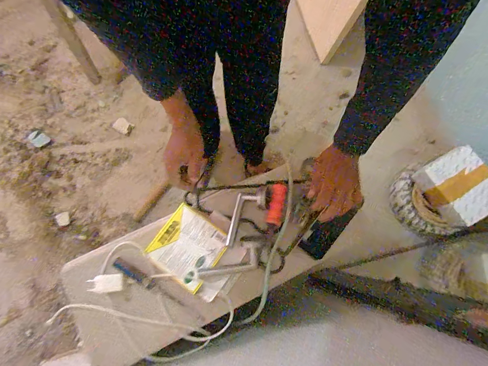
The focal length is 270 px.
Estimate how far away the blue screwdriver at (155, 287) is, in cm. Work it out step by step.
Opposite edges: (113, 261), (204, 318)
Physical span parallel to the image plane ≈ 21.5 cm
Apparent span = sqrt((204 - 113)^2 + (318 - 261)^2) = 107 px
Distance from the camera = focal length * physical span / apparent span = 270 * 21.5 / 107 = 54.3 cm
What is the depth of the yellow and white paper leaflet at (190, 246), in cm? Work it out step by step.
Opposite edges: (160, 229), (226, 280)
Physical span parallel to the image plane ≈ 17.5 cm
Apparent span = sqrt((226 - 160)^2 + (280 - 229)^2) = 83 px
Distance from the camera = focal length * physical span / apparent span = 270 * 17.5 / 83 = 56.9 cm
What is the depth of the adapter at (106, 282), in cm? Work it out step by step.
Opposite edges: (86, 282), (122, 280)
Physical span parallel to the image plane ≈ 7.4 cm
Apparent span = sqrt((122 - 86)^2 + (282 - 280)^2) = 36 px
Distance from the camera = focal length * physical span / apparent span = 270 * 7.4 / 36 = 55.5 cm
